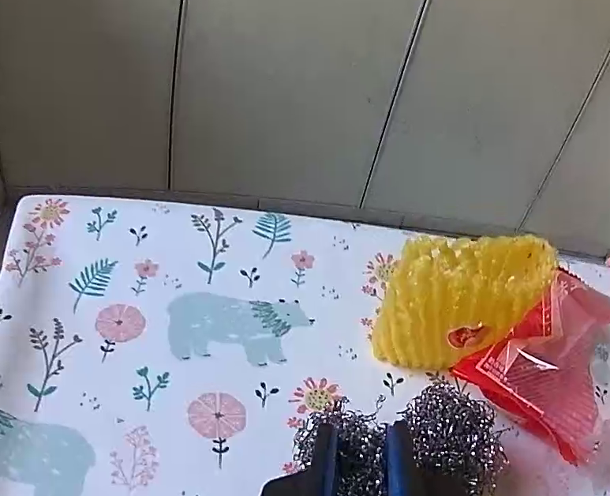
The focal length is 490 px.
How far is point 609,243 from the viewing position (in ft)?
3.71

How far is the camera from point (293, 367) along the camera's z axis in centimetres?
20.1

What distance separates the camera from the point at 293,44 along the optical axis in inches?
30.82

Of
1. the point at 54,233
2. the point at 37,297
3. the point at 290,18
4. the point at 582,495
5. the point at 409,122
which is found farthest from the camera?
the point at 409,122

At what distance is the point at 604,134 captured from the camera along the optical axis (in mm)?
908

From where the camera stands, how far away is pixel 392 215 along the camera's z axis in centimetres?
105.3

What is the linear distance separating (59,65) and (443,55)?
0.68 metres

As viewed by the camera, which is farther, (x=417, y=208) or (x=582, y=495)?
(x=417, y=208)

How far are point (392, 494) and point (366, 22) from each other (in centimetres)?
80.3

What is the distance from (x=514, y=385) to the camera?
0.570ft

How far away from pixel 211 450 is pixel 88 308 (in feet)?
0.29

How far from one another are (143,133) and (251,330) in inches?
29.98

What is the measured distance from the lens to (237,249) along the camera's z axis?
241mm

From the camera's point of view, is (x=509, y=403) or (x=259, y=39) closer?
(x=509, y=403)

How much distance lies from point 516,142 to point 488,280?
88.5cm

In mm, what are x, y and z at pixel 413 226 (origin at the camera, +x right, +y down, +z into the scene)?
(240, -51, 1074)

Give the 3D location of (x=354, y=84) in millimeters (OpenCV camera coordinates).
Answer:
(82, -295, 838)

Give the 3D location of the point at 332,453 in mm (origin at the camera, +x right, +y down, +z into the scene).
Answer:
(6, 46, 103)

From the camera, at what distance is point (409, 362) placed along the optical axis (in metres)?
0.19

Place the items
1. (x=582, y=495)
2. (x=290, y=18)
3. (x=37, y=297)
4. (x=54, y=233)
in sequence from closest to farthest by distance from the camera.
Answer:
(x=582, y=495) → (x=37, y=297) → (x=54, y=233) → (x=290, y=18)

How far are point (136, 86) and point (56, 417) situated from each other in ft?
2.50

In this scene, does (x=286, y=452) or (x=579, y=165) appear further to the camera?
(x=579, y=165)

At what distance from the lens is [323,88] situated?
2.768ft
